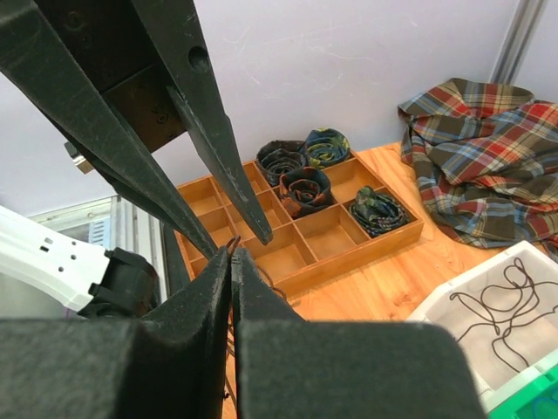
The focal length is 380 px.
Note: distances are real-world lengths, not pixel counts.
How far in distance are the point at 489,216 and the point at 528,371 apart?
0.871ft

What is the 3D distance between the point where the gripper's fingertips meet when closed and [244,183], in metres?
0.031

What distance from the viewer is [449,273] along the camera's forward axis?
1.831 feet

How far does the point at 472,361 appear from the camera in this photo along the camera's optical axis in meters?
0.467

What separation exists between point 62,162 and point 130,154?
59.7cm

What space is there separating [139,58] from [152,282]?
344 millimetres

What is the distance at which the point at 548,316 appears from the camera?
47.2 cm

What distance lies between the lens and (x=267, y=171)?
0.647m

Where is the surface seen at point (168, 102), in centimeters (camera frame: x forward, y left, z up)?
(16.9, 5.1, 4.9)

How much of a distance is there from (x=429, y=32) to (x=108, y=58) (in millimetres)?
685

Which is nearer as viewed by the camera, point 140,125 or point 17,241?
point 140,125

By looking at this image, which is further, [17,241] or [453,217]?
[453,217]

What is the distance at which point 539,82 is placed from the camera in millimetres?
726

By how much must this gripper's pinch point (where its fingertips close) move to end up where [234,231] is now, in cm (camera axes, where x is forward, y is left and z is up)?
(44.2, 5.3, -1.6)

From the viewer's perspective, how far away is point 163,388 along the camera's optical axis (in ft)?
0.141

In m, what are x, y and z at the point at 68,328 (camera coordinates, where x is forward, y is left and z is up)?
(0.032, 0.019, -0.011)

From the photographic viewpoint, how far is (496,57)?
0.762 meters

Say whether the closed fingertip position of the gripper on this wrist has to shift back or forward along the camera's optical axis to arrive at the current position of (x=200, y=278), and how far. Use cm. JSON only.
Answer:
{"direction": "back", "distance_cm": 4.2}

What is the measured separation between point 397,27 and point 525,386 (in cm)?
55.5

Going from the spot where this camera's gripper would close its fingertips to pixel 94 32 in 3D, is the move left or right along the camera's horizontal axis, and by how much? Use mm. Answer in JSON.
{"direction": "left", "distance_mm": 48}

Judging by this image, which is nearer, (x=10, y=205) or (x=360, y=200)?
(x=360, y=200)

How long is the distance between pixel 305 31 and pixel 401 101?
26.7 centimetres

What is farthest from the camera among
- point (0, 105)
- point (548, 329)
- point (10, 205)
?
point (10, 205)

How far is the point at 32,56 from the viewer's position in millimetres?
109

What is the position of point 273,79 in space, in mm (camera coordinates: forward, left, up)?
(651, 11, 225)

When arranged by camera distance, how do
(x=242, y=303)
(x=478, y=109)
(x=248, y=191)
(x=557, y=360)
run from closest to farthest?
(x=242, y=303) < (x=248, y=191) < (x=557, y=360) < (x=478, y=109)

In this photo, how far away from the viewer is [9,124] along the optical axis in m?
0.558
